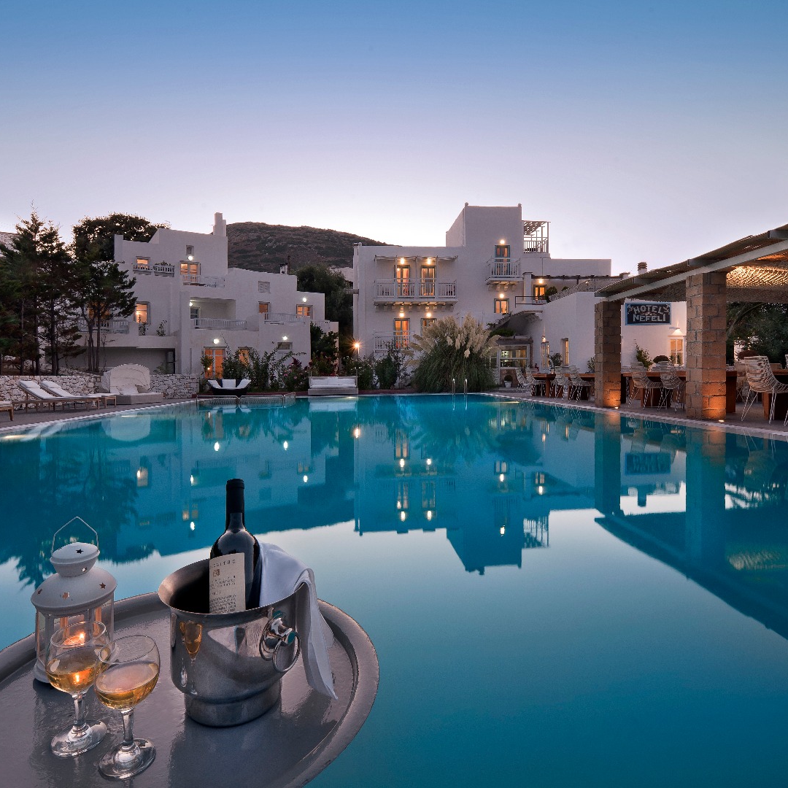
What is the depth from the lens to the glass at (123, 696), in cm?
68.8
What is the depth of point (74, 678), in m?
0.684
